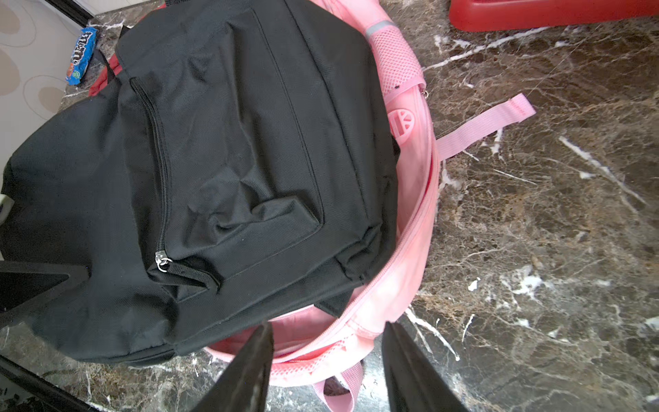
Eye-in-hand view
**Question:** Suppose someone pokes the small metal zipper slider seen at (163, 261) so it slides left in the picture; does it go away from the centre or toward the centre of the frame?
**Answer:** away from the centre

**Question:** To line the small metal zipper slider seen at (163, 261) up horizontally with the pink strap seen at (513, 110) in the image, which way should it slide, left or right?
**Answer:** right

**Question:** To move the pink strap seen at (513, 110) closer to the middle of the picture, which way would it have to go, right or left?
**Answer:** left

